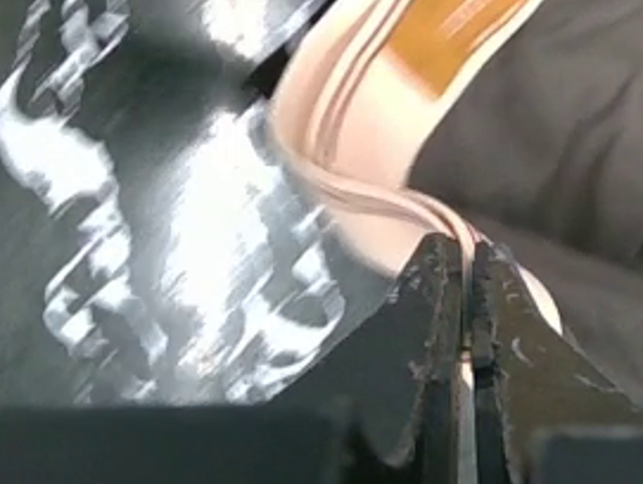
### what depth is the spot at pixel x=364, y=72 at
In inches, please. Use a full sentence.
The depth of the spot at pixel x=364, y=72 is 9.6 inches.

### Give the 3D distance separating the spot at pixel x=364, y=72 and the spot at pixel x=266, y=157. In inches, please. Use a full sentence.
The segment joining the spot at pixel x=364, y=72 and the spot at pixel x=266, y=157 has a length of 1.3 inches.

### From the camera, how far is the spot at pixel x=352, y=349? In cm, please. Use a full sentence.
The spot at pixel x=352, y=349 is at a depth of 9.8 centimetres.

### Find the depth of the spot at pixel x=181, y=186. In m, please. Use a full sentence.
Measured from the camera, the spot at pixel x=181, y=186 is 0.245 metres away.

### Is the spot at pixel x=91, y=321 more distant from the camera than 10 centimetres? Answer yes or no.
Yes

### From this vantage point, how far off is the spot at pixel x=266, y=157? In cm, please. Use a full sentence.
The camera is separated from the spot at pixel x=266, y=157 by 24.8 centimetres.

